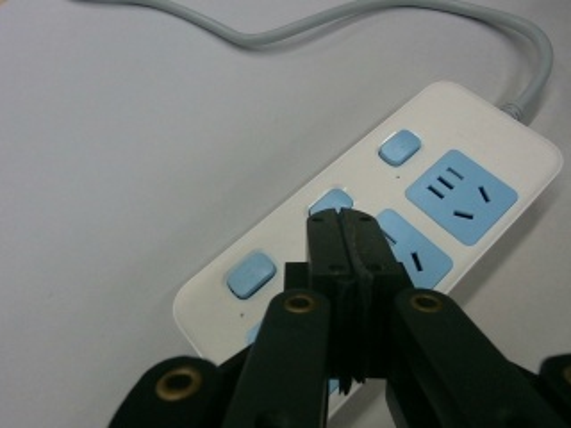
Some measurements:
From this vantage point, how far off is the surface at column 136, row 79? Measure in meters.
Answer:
Roughly 0.248 m from the viewpoint.
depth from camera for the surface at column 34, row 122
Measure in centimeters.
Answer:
Maybe 23.9 cm.
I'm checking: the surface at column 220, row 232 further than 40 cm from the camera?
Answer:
no
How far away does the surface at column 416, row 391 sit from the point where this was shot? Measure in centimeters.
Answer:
6.0 cm or so.
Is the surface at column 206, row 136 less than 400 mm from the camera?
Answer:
yes
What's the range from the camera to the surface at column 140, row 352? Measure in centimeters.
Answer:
It's roughly 16.9 cm from the lens.
